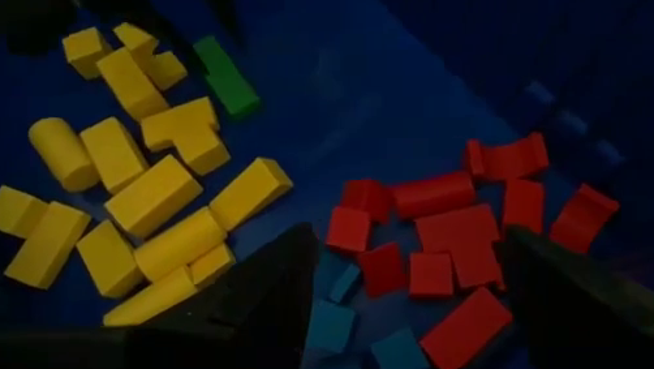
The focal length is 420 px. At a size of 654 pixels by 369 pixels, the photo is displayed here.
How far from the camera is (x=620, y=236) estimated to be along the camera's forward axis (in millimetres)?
304

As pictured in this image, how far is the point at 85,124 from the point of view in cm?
39.6

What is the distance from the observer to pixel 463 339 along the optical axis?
11.04 inches

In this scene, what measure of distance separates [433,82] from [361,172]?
0.361 ft

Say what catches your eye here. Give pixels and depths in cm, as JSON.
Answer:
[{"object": "green block", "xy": [226, 74], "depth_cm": 38.6}]

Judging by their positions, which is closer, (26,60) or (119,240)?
(119,240)

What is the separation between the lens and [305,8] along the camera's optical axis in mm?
421

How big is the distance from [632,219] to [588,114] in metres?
0.088

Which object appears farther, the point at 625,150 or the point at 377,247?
the point at 377,247

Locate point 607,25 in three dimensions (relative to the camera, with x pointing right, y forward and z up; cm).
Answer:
(16.0, 22.2, 9.0)

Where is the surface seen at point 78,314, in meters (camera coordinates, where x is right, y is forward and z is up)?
(-0.184, 0.336, -0.097)

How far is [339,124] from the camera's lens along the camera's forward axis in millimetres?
375

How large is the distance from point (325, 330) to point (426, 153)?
16.6cm

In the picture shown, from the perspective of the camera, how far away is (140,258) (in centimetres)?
32.1

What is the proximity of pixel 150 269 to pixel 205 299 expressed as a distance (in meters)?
0.275

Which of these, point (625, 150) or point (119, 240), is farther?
point (119, 240)

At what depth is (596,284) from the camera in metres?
0.067

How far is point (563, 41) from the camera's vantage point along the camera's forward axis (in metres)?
0.256
